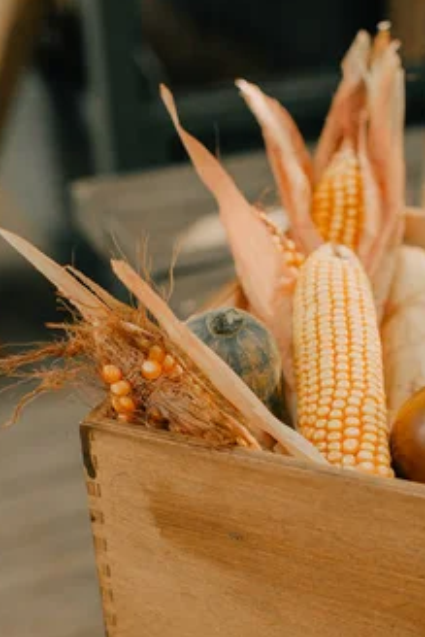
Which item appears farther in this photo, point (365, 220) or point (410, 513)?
point (365, 220)

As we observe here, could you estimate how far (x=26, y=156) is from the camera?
3464 mm

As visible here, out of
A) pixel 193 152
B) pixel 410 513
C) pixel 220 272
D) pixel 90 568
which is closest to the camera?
pixel 410 513

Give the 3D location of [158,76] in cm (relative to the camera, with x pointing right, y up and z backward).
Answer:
(-14, 62, -289)

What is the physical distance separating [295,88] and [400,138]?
5.22 feet

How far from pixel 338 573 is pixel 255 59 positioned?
10.4 feet

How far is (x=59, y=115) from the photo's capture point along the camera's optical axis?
2949 millimetres

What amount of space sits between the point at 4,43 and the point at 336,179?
1.81m

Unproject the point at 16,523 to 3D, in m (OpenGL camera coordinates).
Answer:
(-0.39, -0.41, -2.17)

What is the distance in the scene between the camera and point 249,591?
666 millimetres

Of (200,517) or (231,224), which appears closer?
(200,517)

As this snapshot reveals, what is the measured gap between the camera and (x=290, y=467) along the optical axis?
0.61 metres

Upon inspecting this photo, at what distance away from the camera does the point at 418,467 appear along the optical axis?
0.68 m

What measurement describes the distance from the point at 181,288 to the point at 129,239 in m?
0.17

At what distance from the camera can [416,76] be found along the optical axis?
3.42 ft

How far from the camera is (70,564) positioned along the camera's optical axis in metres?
2.04

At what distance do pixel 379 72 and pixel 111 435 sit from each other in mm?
456

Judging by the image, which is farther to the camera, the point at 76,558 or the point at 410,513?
the point at 76,558

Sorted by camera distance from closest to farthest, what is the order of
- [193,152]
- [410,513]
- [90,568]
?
[410,513]
[193,152]
[90,568]

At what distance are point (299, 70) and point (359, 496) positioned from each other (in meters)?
3.21

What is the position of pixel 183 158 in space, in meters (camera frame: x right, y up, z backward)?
(-0.07, 0.37, -2.56)

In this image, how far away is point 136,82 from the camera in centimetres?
236

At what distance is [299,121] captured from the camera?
2546mm
